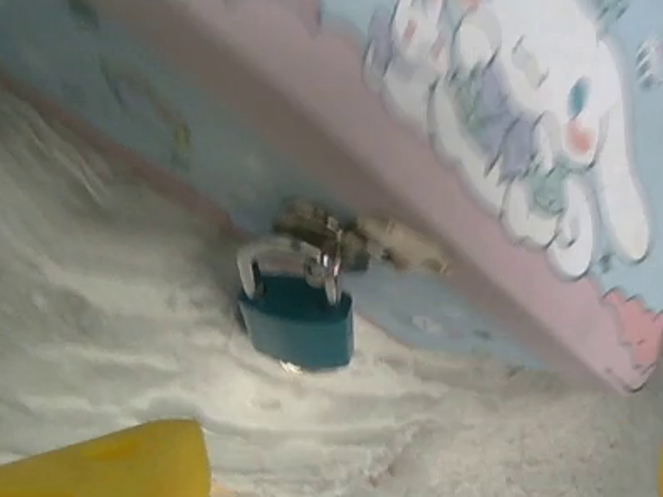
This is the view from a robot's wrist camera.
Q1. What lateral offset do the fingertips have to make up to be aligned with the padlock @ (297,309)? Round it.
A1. 0.03 meters left

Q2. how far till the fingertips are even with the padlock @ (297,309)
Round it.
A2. around 0.05 meters

